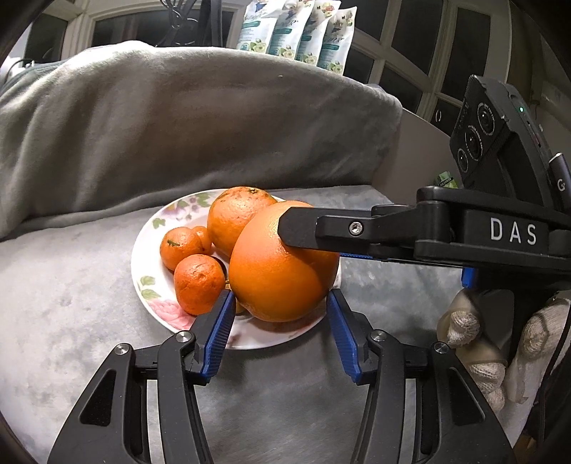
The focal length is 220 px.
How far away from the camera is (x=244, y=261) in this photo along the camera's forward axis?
11.3 cm

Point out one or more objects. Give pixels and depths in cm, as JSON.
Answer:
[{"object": "grey blanket mound", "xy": [200, 125], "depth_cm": 21.5}, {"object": "floral plate", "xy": [150, 246], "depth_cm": 16.5}]

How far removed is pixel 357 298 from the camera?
196 mm

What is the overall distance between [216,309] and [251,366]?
0.065 meters

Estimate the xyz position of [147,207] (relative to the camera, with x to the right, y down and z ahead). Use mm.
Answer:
(-173, -38, 244)

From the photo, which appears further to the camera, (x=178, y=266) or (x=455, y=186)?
(x=455, y=186)

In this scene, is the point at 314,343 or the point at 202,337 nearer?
the point at 202,337

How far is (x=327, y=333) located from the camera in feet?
0.534

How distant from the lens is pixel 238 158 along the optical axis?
10.83 inches

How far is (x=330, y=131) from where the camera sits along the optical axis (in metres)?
0.302

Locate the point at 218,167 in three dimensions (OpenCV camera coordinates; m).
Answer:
(-0.083, -0.092, 0.272)

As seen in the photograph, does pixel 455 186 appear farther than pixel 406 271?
Yes

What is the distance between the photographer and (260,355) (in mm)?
140

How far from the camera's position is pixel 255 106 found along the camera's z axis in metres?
0.231

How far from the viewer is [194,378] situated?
0.209ft

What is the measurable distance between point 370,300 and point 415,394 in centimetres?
10.4

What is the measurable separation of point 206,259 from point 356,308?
137mm

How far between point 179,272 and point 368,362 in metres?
0.118
